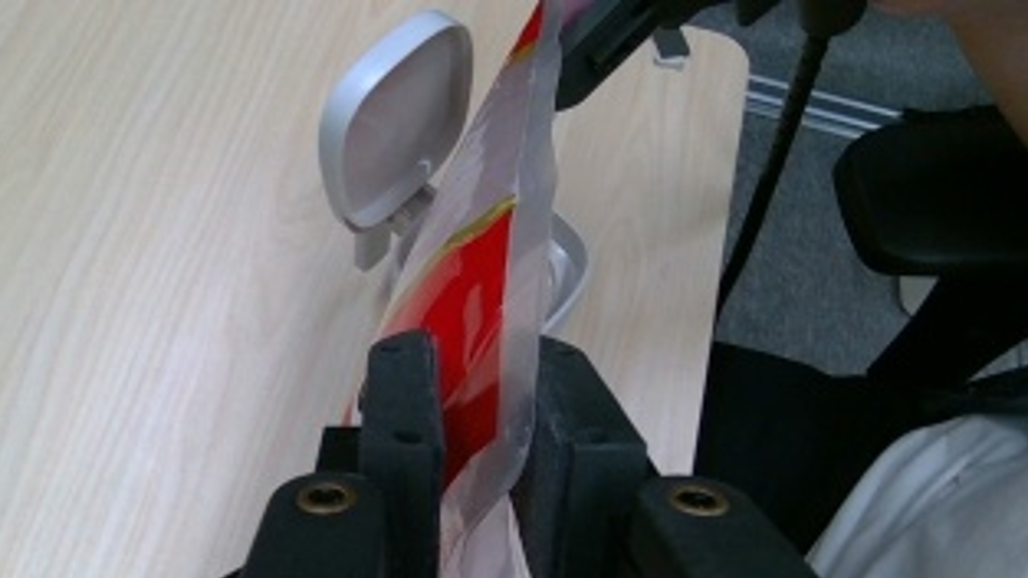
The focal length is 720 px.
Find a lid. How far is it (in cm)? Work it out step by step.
Location: (395, 103)
Endpoints: (326, 187), (468, 45)
Apparent size = √((468 - 326)² + (187 - 45)²) = 201 px
Real size ≈ 7.8 cm
Distance from the camera = focal length · real size / apparent size = 720 · 7.8 / 201 = 27.9 cm
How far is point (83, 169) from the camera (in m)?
0.431
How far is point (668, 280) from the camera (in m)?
0.418
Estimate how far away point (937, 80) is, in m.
1.293
